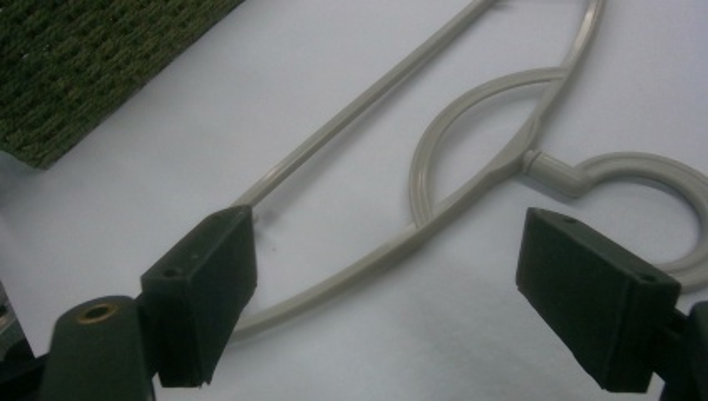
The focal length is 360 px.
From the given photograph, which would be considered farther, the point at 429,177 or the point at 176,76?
the point at 176,76

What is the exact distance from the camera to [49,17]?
279 mm

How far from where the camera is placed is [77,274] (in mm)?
235

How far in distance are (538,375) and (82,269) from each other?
0.268 meters

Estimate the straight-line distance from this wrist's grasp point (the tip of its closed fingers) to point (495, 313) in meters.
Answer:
0.076

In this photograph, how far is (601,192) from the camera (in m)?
0.165

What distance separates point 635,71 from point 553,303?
181 millimetres

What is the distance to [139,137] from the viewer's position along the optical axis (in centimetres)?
30.1

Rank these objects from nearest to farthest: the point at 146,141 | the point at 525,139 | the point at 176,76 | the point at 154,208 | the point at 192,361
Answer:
the point at 192,361, the point at 525,139, the point at 154,208, the point at 146,141, the point at 176,76

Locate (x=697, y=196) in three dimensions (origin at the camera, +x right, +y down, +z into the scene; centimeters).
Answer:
(14.3, -0.2, 15.0)

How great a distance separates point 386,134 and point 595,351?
17.0cm

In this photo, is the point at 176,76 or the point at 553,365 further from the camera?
the point at 176,76

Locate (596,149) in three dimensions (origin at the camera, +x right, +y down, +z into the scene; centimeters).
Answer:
(12.0, -2.5, 17.8)

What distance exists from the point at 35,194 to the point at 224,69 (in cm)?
18.8

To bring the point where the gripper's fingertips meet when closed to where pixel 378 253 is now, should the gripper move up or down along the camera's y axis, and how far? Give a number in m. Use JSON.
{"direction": "down", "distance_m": 0.019}

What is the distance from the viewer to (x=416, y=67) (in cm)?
24.9

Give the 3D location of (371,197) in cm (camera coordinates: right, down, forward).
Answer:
(1.0, -0.1, 20.1)

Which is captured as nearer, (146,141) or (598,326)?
(598,326)

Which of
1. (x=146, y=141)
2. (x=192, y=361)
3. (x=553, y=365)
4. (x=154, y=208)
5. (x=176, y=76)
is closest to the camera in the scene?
(x=192, y=361)

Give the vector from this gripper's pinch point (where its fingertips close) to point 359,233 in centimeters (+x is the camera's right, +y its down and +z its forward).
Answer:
(-0.5, 1.1, 7.9)

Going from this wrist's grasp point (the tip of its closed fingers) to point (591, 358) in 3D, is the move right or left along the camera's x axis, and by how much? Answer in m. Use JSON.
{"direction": "right", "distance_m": 0.039}

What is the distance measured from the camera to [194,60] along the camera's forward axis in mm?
344

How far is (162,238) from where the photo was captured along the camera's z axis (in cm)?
23.1

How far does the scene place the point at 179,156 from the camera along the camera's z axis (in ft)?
0.891

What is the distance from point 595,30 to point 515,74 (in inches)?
2.36

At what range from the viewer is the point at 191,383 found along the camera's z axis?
70 mm

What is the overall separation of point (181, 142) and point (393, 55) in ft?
0.570
